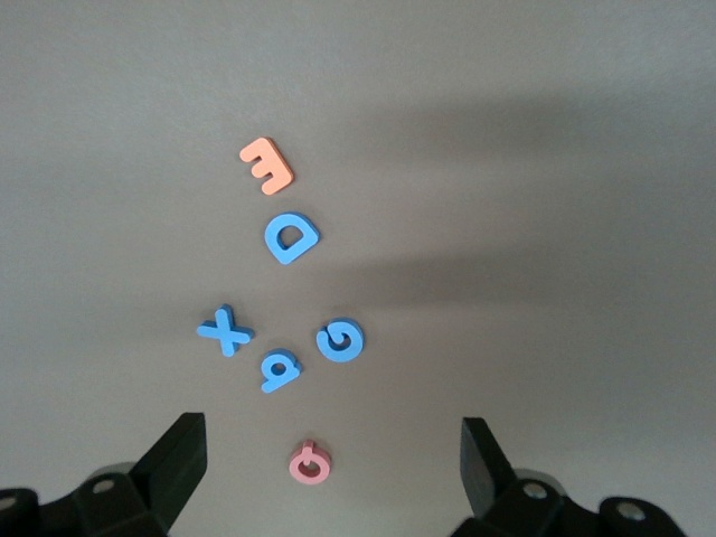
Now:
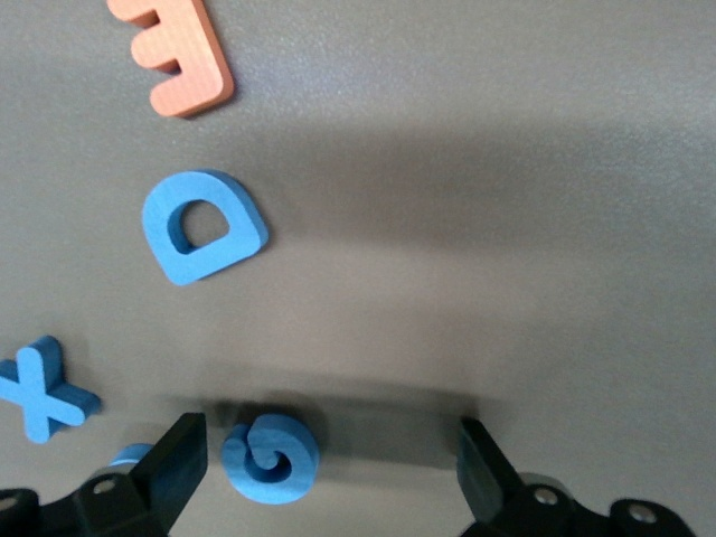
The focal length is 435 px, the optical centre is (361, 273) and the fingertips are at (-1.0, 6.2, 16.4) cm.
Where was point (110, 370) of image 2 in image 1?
[256, 314]
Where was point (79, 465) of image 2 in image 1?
[248, 365]
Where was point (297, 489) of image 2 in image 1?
[355, 350]
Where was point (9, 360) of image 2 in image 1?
[210, 318]
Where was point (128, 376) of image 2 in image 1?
[265, 316]
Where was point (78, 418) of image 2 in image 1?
[247, 339]
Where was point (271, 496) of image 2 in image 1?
[344, 356]
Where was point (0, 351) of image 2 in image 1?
[204, 315]
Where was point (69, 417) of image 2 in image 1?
[243, 340]
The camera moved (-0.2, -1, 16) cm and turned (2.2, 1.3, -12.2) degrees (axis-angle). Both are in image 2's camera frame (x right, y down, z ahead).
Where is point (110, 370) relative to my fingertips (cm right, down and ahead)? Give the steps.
Match in image 1: (256, 314)
Lens distortion: small
With the camera's turn undone = (256, 314) rotated by (-2.2, -1.3, 12.2) degrees = (237, 307)
Parallax in x = 237 - 110 = 127 px
Pixels from centre = 237 - 361 = -124 px
Depth = (focal length * move right - pixels from centre * move ahead) / parallax = (435 * (-0.2) - (-124) * 16) / 127 = (-87 - (-1984)) / 127 = 1897 / 127 = 14.9 cm
Right of the camera = (x - centre x) * depth / focal length = (110 - 361) * 14.9 / 435 = -8.6 cm
Down from the camera = (y - centre y) * depth / focal length = (370 - 273) * 14.9 / 435 = 3.3 cm
Offset = (right, down, depth) - fingertips = (-8.6, 3.3, 14.9) - (-1.0, 6.2, 16.4) = (-7.6, -2.9, -1.5) cm
Between the fingers? no
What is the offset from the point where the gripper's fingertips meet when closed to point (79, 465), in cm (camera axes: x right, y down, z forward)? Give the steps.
Match in image 1: (248, 365)
Lens distortion: small
With the camera's turn undone = (248, 365) rotated by (-2.2, -1.3, 12.2) degrees = (218, 356)
Parallax in x = 218 - 79 = 139 px
Pixels from centre = 218 - 361 = -143 px
Depth = (focal length * move right - pixels from centre * move ahead) / parallax = (435 * (-0.2) - (-143) * 16) / 139 = (-87 - (-2288)) / 139 = 2201 / 139 = 15.8 cm
Right of the camera ≈ -10.4 cm
Down from the camera ≈ 7.1 cm
Offset = (right, down, depth) - fingertips = (-10.4, 7.1, 15.8) - (-1.0, 6.2, 16.4) = (-9.4, 0.9, -0.6) cm
Between the fingers? no
